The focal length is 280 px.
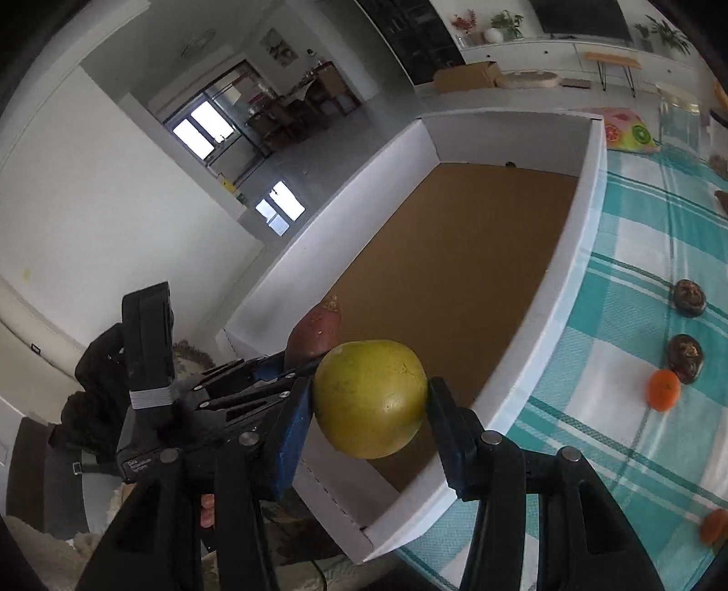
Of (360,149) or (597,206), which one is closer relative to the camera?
(597,206)

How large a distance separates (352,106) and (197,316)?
11.564 ft

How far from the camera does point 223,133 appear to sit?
3.761 metres

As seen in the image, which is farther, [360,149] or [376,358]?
[360,149]

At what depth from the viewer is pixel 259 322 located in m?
0.334

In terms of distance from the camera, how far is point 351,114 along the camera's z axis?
3282mm

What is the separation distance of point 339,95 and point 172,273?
3.315 metres

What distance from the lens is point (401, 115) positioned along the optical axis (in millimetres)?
2273

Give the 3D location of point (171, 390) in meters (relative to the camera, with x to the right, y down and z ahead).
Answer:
(-0.096, 0.038, 0.108)

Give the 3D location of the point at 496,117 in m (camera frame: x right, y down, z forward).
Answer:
(0.168, -0.258, 0.275)

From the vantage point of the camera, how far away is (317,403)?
0.106 metres

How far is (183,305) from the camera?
177.6 cm

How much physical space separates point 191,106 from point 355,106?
295.2 centimetres

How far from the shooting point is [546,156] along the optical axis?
10.56 inches

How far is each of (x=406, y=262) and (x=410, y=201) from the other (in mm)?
127

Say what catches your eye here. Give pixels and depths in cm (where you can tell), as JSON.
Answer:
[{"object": "cloth", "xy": [637, 273]}, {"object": "yellow-green fruit", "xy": [371, 398], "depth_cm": 9.9}, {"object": "tangerine", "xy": [664, 390]}]

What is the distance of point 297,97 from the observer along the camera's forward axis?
9.732 ft

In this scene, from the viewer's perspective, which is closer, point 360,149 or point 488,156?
point 488,156
